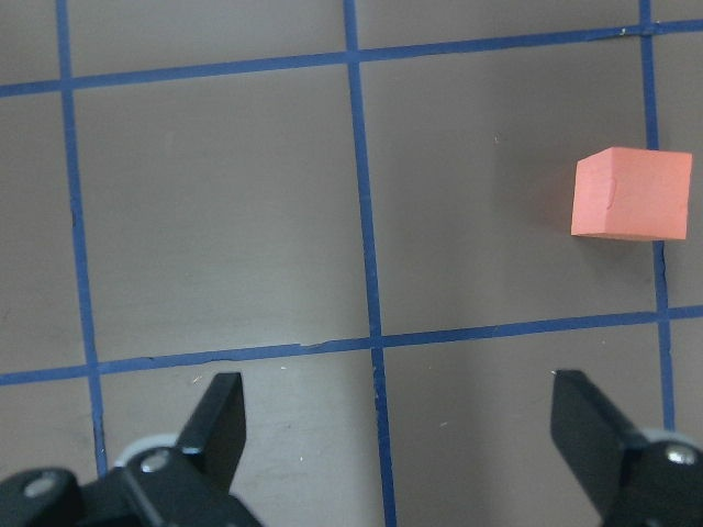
1. Work out how far point [544, 496] is from point [8, 361].
A) 46.5 centimeters
B) 70.8 centimeters
A)
2. Distance of point [107, 511] from the lens?
A) 3.5 centimeters
B) 5.7 centimeters
C) 9.4 centimeters
D) 2.1 centimeters
C)
3. How far is point [209, 349] from me, looking through this camera?
A) 20.3 centimeters
B) 29.5 centimeters
C) 42.9 centimeters
C)
